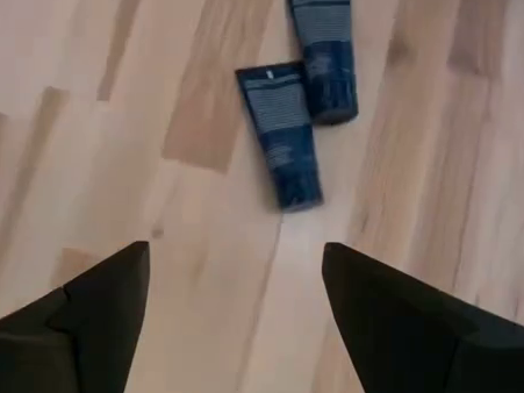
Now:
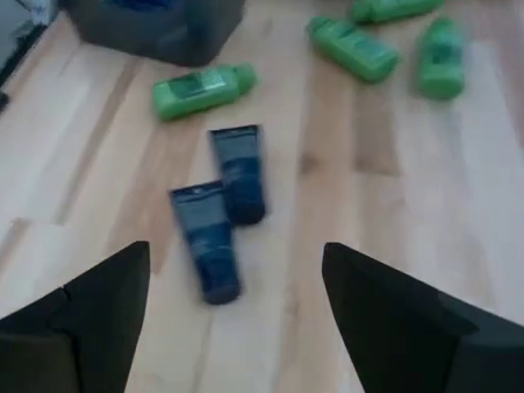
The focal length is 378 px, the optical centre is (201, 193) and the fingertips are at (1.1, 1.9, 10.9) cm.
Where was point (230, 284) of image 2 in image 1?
[308, 200]
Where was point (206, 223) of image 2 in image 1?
[282, 123]
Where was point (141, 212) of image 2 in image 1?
[202, 95]
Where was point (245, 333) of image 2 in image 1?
[314, 241]
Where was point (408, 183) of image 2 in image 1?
[505, 92]
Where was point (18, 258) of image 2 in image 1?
[58, 140]
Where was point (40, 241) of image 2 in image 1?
[82, 120]
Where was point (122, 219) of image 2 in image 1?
[181, 102]
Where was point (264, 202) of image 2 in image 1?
[353, 105]
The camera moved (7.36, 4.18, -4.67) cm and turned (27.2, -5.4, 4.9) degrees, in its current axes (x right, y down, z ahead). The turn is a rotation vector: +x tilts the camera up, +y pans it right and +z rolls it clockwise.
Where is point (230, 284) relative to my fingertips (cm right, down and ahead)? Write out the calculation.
In image 1: (308, 200)
Lens distortion: small
Without the rotation = (308, 200) rotated by (-27.2, 5.4, -4.9) degrees = (374, 387)
Disparity in x = 374 - 230 = 144 px
Pixels from centre = 374 - 201 = 173 px
Depth = (focal length × move right - pixels from centre × move ahead) / disparity = (378 × 7.36 - 173 × (-4.67)) / 144 = (2782.08 - (-807.91)) / 144 = 3589.99 / 144 = 24.9 cm
Right of the camera = (x - centre x) × depth / focal length = (230 - 201) × 24.9 / 378 = 1.9 cm
Down from the camera = (y - centre y) × depth / focal length = (284 - 193) × 24.9 / 378 = 6.0 cm
Offset = (right, down, depth) - fingertips = (1.9, 6.0, 24.9) - (1.1, 1.9, 10.9) = (0.8, 4.1, 14.0) cm
Is that point where the fingertips would close? no
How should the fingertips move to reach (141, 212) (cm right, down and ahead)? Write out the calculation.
In image 1: (202, 95)
Lens distortion: small
Without the rotation = (202, 95) rotated by (-27.2, 5.4, -4.9) degrees = (238, 277)
Disparity in x = 238 - 141 = 97 px
Pixels from centre = 238 - 201 = 37 px
Depth = (focal length × move right - pixels from centre × move ahead) / disparity = (378 × 7.36 - 37 × (-4.67)) / 97 = (2782.08 - (-172.79)) / 97 = 2954.87 / 97 = 30.5 cm
Right of the camera = (x - centre x) × depth / focal length = (141 - 201) × 30.5 / 378 = -4.8 cm
Down from the camera = (y - centre y) × depth / focal length = (212 - 193) × 30.5 / 378 = 1.5 cm
Offset = (right, down, depth) - fingertips = (-4.8, 1.5, 30.5) - (1.1, 1.9, 10.9) = (-5.9, -0.4, 19.6) cm
Is that point where the fingertips would close? no
